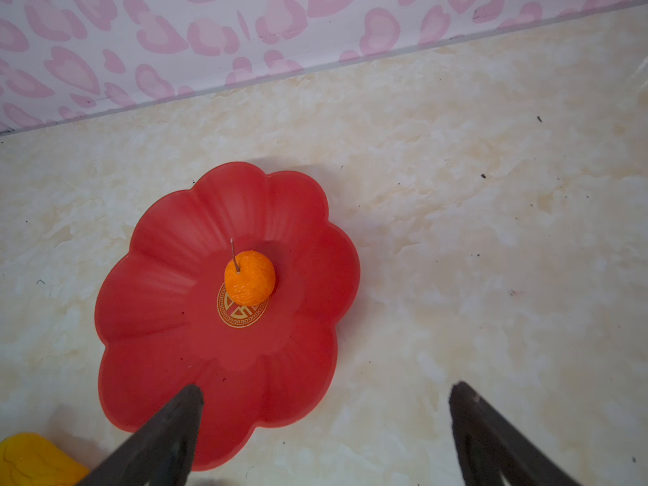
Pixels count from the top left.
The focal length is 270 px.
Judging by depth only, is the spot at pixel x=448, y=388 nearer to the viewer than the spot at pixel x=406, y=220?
yep
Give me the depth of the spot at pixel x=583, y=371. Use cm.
roughly 21.3 centimetres
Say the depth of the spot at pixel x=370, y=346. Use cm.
roughly 25.0 centimetres
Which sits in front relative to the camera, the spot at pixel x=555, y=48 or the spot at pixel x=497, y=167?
the spot at pixel x=497, y=167
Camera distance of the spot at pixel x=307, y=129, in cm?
roughly 36.7 centimetres
